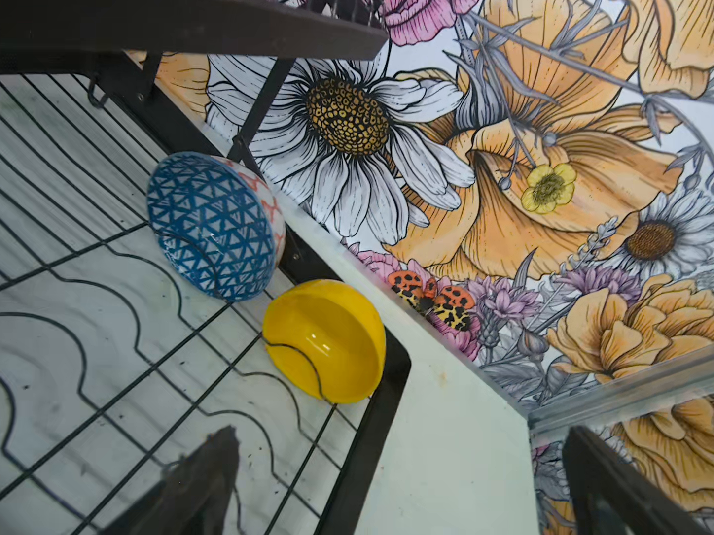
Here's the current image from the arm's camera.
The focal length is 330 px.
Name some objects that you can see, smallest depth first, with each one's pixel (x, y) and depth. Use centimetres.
1. blue patterned bowl: [209, 223]; 28.4 cm
2. yellow bowl: [331, 322]; 30.2 cm

